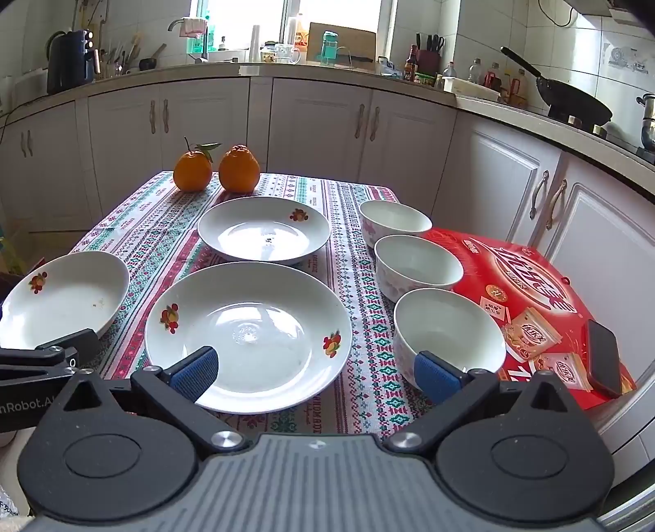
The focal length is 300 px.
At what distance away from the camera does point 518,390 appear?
73 millimetres

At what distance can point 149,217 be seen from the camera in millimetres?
453

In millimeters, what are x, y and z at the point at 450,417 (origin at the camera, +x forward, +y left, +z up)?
(62, -32, -32)

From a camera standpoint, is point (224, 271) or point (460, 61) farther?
point (460, 61)

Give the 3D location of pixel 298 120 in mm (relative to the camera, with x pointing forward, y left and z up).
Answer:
(1058, 70, 617)

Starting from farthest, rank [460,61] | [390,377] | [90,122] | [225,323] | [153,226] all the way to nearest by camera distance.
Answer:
[460,61]
[90,122]
[153,226]
[225,323]
[390,377]

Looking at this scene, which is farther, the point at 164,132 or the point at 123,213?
the point at 164,132

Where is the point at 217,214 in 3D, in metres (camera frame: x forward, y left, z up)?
(0.425, 0.146, 0.098)

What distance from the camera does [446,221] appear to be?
1.202m

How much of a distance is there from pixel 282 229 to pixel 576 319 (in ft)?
1.727

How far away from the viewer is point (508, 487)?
36 mm

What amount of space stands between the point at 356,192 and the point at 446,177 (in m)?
0.768

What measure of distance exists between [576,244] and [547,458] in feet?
2.516

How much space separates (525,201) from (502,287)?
0.471m

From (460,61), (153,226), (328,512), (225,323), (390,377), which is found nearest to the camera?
(328,512)

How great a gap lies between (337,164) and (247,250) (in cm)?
91.1

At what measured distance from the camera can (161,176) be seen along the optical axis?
611 millimetres

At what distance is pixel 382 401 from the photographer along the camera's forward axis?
0.240m

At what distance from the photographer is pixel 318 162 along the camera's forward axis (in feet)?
3.838

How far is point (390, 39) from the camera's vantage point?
4.001 feet

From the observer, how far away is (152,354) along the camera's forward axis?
211 millimetres

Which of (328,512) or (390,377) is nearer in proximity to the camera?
(328,512)

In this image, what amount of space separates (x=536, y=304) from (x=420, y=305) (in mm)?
285
